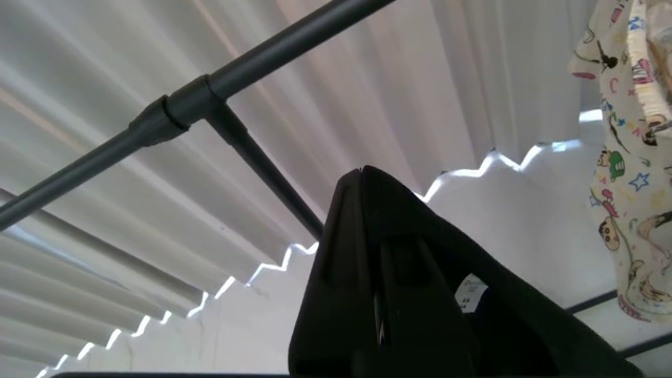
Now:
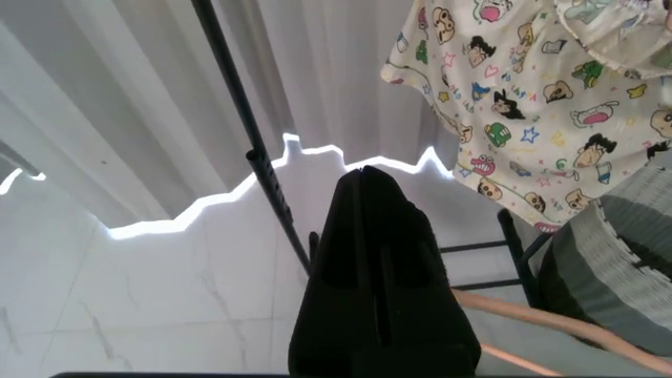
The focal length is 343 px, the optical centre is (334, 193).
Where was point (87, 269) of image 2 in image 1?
out of view
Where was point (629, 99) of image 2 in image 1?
out of view
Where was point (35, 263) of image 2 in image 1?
out of view
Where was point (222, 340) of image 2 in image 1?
out of view
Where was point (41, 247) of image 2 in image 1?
out of view
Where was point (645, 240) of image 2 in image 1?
out of view
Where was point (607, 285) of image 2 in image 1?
out of view
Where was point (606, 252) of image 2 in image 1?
out of view
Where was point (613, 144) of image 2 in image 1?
out of view
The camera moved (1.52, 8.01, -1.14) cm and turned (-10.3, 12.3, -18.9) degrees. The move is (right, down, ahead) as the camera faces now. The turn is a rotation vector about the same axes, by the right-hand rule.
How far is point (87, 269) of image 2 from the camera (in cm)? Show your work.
Same point in image 1: out of view, so can't triangulate
Estimated depth ≈ 133.1 cm
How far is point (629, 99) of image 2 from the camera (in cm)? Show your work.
Same point in image 1: out of view, so can't triangulate
Estimated depth ≈ 44.4 cm
